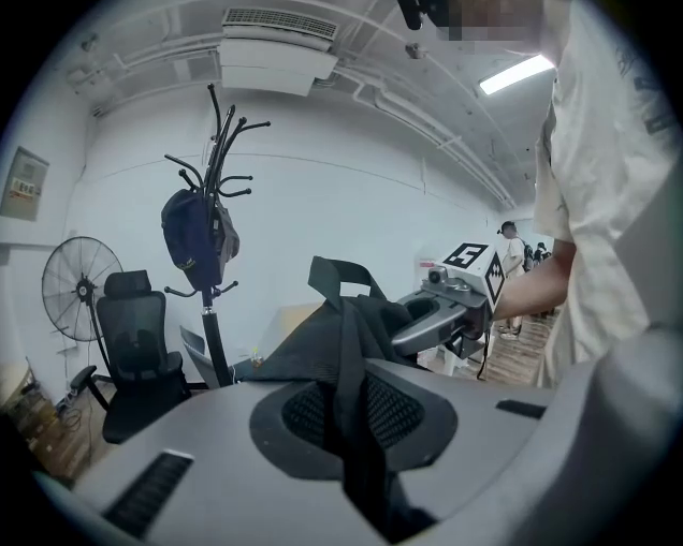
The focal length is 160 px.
(1) What distance is pixel (209, 333) from the camera at? [meters]
Solution: 0.4m
(2) How far away from the viewer does pixel (270, 310) sit? [meters]
Solution: 1.4m
(3) Checking: how far is pixel (369, 255) from my camera right now? [meters]
Solution: 1.7m
(4) closest to cam between pixel (404, 270) and pixel (322, 250)?
Solution: pixel (322, 250)
(5) What's the depth of pixel (398, 136) in this frame? [meters]
Solution: 1.8m
(6) Report the depth value at pixel (388, 279). [meters]
Solution: 1.9m
(7) How far is pixel (270, 310) from pixel (388, 279)? [meters]
Solution: 1.3m
